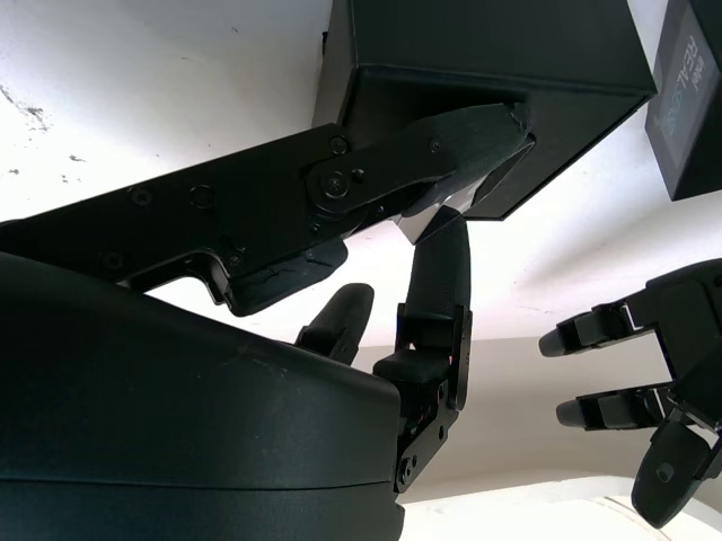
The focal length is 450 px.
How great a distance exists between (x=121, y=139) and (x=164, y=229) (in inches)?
5.57

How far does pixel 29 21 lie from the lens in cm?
12.9

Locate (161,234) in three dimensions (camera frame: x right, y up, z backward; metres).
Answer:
(-0.033, 0.006, -0.069)

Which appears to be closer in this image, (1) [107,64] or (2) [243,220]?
(2) [243,220]

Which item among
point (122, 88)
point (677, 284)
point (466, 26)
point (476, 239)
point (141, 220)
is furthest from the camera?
point (476, 239)

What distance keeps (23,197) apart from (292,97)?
152 millimetres

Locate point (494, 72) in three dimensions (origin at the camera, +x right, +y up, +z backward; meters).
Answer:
(0.031, 0.050, -0.111)

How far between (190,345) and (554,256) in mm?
356

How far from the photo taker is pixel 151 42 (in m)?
0.139

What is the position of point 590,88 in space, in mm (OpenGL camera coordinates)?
(59, 49, -118)

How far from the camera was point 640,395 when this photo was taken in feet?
0.843

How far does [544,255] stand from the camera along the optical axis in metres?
0.363

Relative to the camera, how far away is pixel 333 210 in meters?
0.080

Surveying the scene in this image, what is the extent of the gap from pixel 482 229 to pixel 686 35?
0.172 m

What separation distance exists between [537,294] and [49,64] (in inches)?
18.03

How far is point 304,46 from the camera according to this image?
0.482 ft

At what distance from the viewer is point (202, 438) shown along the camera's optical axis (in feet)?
0.201

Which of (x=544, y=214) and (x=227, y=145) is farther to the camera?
(x=544, y=214)

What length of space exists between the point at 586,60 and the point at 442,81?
0.043m

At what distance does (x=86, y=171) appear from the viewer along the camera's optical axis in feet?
0.660

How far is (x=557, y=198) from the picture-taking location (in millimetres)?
270

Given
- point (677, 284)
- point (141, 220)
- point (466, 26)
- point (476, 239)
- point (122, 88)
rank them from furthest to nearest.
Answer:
1. point (476, 239)
2. point (677, 284)
3. point (122, 88)
4. point (466, 26)
5. point (141, 220)

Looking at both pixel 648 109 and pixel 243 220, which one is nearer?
pixel 243 220
